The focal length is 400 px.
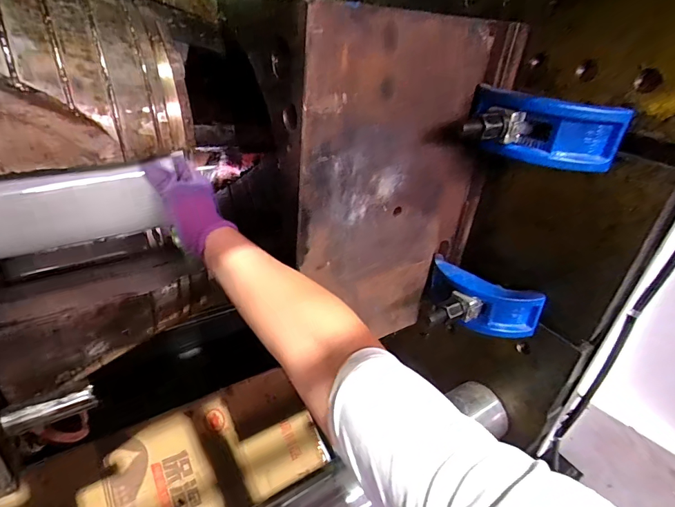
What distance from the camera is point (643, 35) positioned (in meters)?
0.437

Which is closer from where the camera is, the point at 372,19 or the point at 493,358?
the point at 372,19

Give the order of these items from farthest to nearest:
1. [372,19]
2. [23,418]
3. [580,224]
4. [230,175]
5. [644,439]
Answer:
[230,175], [644,439], [580,224], [23,418], [372,19]

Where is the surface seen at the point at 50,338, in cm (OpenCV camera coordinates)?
(-33.8, 10.0, 47.2)

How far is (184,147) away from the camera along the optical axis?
1.550ft

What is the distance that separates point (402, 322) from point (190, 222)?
40.7 centimetres

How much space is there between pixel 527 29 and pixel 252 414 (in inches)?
45.20

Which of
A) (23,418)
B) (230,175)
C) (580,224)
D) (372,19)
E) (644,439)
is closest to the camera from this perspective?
(372,19)

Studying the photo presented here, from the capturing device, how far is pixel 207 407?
1181mm

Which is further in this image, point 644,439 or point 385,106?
point 644,439

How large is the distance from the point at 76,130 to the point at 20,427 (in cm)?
34.6

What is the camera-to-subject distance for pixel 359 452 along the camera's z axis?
287mm

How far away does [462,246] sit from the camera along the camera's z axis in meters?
0.741

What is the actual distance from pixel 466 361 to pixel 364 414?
1.789ft

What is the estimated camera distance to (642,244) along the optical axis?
0.493 metres

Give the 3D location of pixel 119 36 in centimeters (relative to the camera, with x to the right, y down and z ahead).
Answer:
(-22.9, -22.8, 42.1)

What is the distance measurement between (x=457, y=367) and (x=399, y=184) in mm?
430

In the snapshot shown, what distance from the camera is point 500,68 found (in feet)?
1.852

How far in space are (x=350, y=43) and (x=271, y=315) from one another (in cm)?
28.9

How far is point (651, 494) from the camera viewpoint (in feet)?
2.122

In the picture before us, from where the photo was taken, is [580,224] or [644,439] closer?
[580,224]

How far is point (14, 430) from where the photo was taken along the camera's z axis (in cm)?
45.8

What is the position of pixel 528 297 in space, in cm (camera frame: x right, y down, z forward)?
(29.7, 6.8, 62.4)
